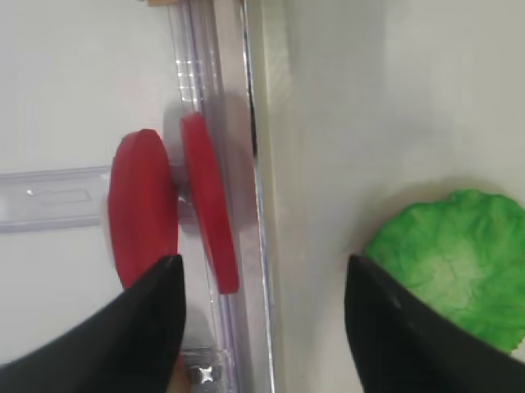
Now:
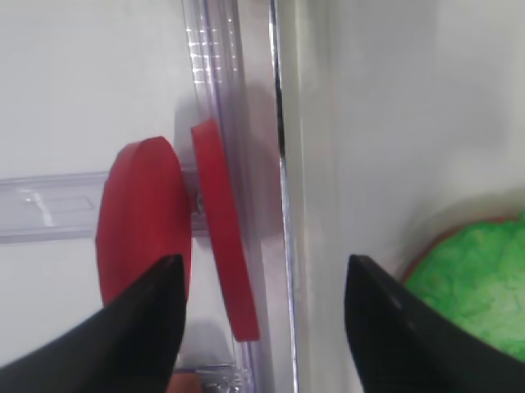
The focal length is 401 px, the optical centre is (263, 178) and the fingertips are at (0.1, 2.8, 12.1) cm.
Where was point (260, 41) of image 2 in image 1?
[235, 55]
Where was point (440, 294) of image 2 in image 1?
[390, 267]
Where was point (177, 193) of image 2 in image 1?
[166, 184]
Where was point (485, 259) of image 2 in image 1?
[424, 236]
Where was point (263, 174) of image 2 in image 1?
[239, 169]
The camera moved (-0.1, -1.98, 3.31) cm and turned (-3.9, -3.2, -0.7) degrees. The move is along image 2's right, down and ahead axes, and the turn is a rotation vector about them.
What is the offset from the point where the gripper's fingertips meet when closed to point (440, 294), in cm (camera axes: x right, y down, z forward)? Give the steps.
Same point in image 1: (390, 267)
Lens distortion: small
With the camera's turn undone = (390, 267) rotated by (3.9, 3.2, 0.7) degrees = (412, 242)
Parallax in y = 242 − 294 = -52 px
Pixels from centre = 242 − 178 = 64 px
Depth = (focal length × move down − pixels from centre × move ahead) / parallax = (401 × (-1.98) − 64 × 3.31) / (-52) = (-793.98 − 211.84) / (-52) = -1005.82 / (-52) = 19.3 cm
Right of the camera = (x − centre x) × depth / focal length = (440 − 263) × 19.3 / 401 = 8.5 cm
Down from the camera = (y − centre y) × depth / focal length = (294 − 178) × 19.3 / 401 = 5.6 cm
Offset = (right, down, depth) − fingertips = (8.5, 5.6, 19.3) − (0.1, 2.8, 12.1) = (8.4, 2.8, 7.2) cm
Is that point where the fingertips would close? no
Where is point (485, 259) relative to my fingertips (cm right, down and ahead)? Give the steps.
Same point in image 1: (424, 236)
Lens distortion: small
With the camera's turn undone = (424, 236) rotated by (3.9, 3.2, 0.7) degrees = (449, 212)
Parallax in y = 212 − 259 = -47 px
Pixels from centre = 212 − 178 = 34 px
Depth = (focal length × move down − pixels from centre × move ahead) / parallax = (401 × (-1.98) − 34 × 3.31) / (-47) = (-793.98 − 112.54) / (-47) = -906.52 / (-47) = 19.3 cm
Right of the camera = (x − centre x) × depth / focal length = (485 − 263) × 19.3 / 401 = 10.7 cm
Down from the camera = (y − centre y) × depth / focal length = (259 − 178) × 19.3 / 401 = 3.9 cm
Offset = (right, down, depth) − fingertips = (10.7, 3.9, 19.3) − (0.1, 2.8, 12.1) = (10.6, 1.1, 7.2) cm
Is that point where the fingertips would close? no
